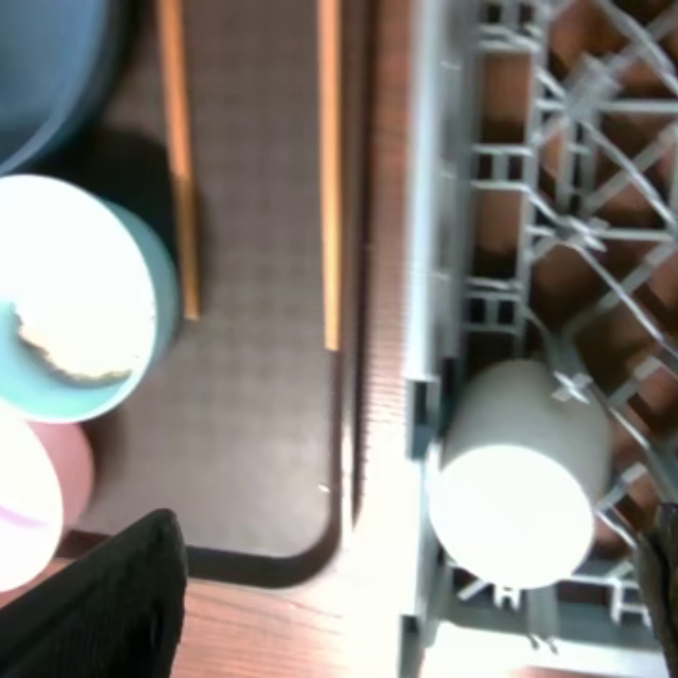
Input: If the photo were rotated a quarter turn counterclockwise, would the white cup end up nearer the bottom or top?
Output: top
Input: Which side of the frame, right or left, holds the light blue bowl located at (31, 232)?
Output: left
Input: To tow the white cup further from the centre of the photo, which side of it should the rope be tied to, left or right?
Output: right
